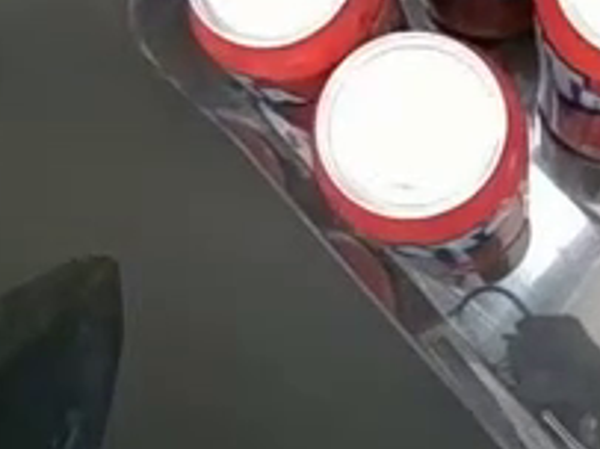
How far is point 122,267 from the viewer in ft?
1.382

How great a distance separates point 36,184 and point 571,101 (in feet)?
0.799

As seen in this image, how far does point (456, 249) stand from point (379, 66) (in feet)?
0.213

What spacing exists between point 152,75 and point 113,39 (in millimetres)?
26

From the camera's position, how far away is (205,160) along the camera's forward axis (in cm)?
41.9

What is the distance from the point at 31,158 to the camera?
439mm

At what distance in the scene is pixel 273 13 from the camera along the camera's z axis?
0.282m

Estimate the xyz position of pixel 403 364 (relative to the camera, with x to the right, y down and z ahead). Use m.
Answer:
(0.042, 0.055, 0.387)

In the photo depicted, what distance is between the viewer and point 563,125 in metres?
0.348

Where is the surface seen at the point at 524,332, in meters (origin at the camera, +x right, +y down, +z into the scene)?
(0.088, 0.042, 0.377)

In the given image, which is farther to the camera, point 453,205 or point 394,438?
point 394,438

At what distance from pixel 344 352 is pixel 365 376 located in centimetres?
1.3

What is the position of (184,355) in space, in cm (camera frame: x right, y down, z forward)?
(-4.7, 5.4, 40.9)

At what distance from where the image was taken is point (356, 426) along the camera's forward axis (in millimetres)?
388

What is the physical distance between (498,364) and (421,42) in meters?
0.156

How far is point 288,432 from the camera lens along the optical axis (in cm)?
39.5

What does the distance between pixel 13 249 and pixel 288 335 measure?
0.131 metres

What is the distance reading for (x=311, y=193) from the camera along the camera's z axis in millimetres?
401

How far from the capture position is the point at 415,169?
26.9 cm

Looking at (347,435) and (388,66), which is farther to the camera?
(347,435)
